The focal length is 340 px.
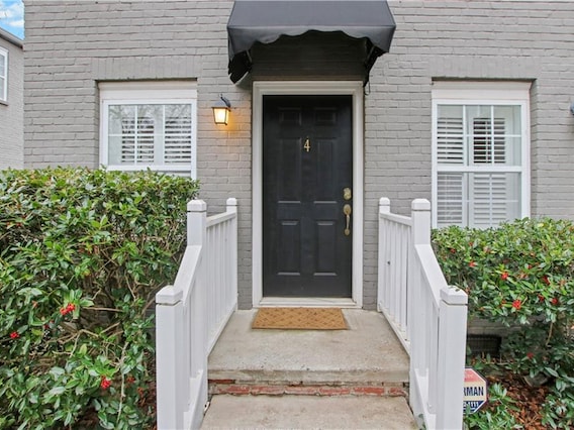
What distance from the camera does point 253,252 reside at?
11.4ft

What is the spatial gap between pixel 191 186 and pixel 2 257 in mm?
1390

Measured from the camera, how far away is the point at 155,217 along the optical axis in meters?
2.41

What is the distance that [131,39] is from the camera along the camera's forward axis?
3495 millimetres

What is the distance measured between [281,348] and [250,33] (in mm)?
2355

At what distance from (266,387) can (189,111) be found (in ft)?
8.86

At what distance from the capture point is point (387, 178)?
132 inches

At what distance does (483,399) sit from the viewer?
7.01 ft

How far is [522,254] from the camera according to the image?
91.0 inches

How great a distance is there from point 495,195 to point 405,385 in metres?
2.24

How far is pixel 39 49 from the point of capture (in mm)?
3572

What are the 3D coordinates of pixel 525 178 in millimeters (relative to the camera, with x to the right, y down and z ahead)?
(2429, -375, 3382)

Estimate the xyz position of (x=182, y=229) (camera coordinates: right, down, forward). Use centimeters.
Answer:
(-85, 12, 284)

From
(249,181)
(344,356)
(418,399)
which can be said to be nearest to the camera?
(418,399)

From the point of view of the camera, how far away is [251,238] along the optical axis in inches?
136

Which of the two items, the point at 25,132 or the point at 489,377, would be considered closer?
the point at 489,377

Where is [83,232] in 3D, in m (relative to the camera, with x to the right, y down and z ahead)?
(-1.24, 0.11, 2.15)

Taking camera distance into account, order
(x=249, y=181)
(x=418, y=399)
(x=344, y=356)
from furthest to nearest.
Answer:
1. (x=249, y=181)
2. (x=344, y=356)
3. (x=418, y=399)

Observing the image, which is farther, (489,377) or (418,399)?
(489,377)

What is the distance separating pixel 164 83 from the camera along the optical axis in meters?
3.54

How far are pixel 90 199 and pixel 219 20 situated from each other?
7.43 ft

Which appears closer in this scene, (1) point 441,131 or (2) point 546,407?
(2) point 546,407

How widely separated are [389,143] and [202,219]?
2.08m
